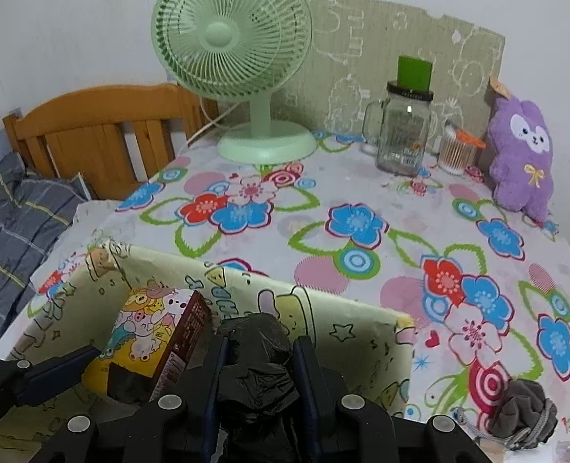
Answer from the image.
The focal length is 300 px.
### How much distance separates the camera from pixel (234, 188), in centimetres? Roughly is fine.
About 41 cm.

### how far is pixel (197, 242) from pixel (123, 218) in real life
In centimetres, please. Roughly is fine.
About 13 cm.

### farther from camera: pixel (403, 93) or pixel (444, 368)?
Pixel (403, 93).

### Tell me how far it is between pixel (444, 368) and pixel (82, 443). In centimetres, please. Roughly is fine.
About 25 cm.

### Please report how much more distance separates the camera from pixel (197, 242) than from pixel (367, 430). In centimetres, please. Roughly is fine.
About 26 cm.

